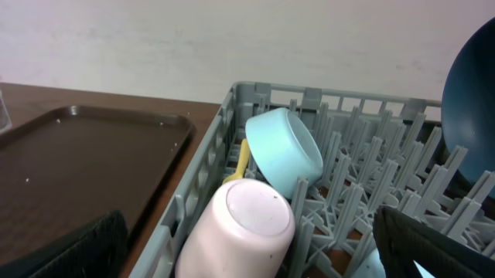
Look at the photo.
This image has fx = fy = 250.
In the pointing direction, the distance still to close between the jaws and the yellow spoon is 0.219 m.
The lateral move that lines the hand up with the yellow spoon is 0.004 m left.
